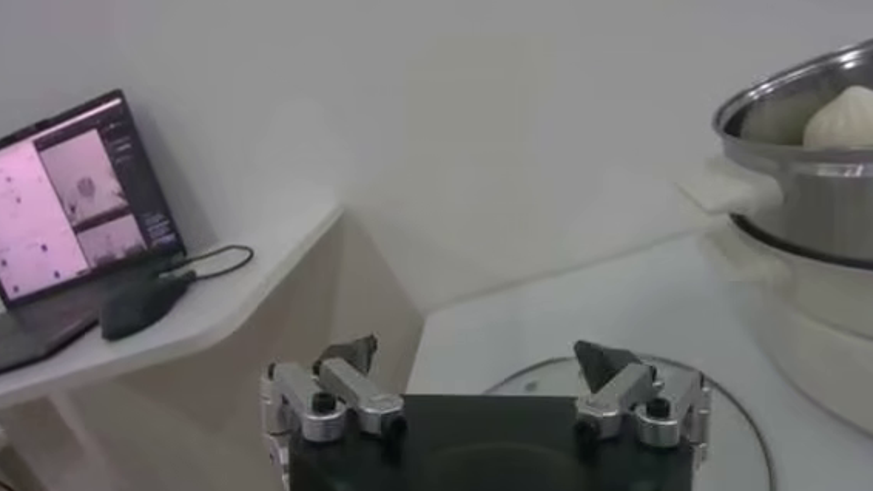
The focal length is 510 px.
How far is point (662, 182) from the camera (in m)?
0.686
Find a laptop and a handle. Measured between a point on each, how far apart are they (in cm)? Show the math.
Laptop: at (65, 213), depth ≈ 76.6 cm
Handle: at (724, 187), depth ≈ 34.3 cm
Difference across the image ≈ 77.4 cm
Depth difference = 76.6 − 34.3 = 42.3 cm
Total distance = √(difference across the image² + depth difference²) = √(77.4² + 42.3²) = 88.2 cm
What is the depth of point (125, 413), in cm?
90.7
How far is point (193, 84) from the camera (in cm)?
72.8
